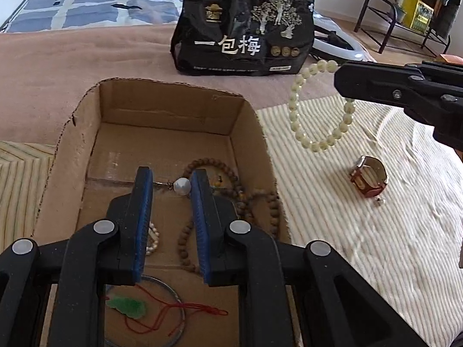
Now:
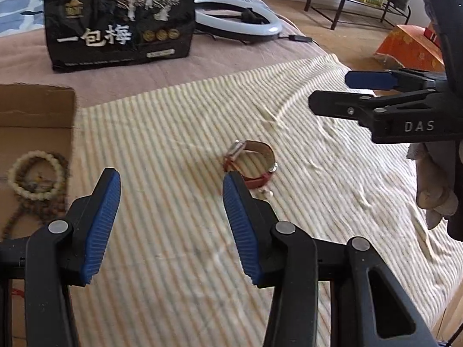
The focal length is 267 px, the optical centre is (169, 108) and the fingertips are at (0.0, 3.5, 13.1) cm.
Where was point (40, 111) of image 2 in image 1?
[192, 115]
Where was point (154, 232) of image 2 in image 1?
[314, 233]
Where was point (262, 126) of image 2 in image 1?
[368, 144]
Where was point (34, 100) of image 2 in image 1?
[191, 102]
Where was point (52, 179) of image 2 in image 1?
[228, 187]
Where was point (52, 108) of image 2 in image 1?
[210, 113]
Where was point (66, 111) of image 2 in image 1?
[225, 117]
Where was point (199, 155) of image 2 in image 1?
[331, 166]
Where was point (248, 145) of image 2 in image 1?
[366, 159]
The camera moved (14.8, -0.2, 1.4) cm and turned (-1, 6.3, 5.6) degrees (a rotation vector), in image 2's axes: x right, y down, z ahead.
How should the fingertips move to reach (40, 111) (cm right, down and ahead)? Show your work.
In image 1: (192, 115)
Lens distortion: too large to triangulate
Estimated depth ≈ 28.6 cm
Right of the camera ≈ -15.0 cm
Down from the camera ≈ 0.4 cm
From the fingertips = (right, down, depth) - fingertips = (-15.0, 0.4, 28.6) - (0.0, 3.5, 13.1) = (-15.0, -3.1, 15.5) cm
Is that point where the fingertips would close? no
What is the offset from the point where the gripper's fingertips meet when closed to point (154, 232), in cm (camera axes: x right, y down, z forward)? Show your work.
In image 1: (314, 233)
Lens distortion: too large to triangulate
Estimated depth ≈ 22.6 cm
Right of the camera ≈ -1.4 cm
Down from the camera ≈ 11.3 cm
From the fingertips = (right, down, depth) - fingertips = (-1.4, 11.3, 22.6) - (0.0, 3.5, 13.1) = (-1.4, 7.8, 9.5) cm
Is that point where the fingertips would close? no
